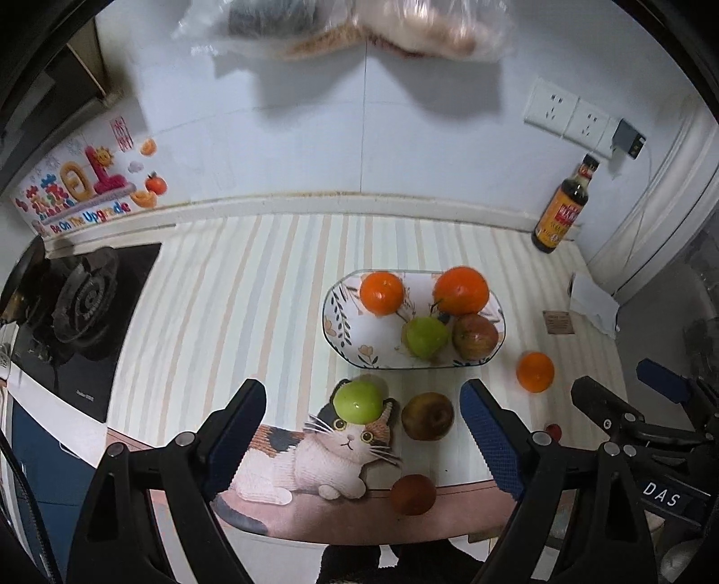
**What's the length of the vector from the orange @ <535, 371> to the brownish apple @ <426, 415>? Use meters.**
0.182 m

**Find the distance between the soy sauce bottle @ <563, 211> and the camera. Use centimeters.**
40.6 cm

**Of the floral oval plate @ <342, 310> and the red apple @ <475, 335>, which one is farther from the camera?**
The floral oval plate

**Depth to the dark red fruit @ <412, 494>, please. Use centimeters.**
25.2 cm

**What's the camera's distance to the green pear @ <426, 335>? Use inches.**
13.6 in

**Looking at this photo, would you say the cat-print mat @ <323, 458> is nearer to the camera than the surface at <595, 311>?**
Yes

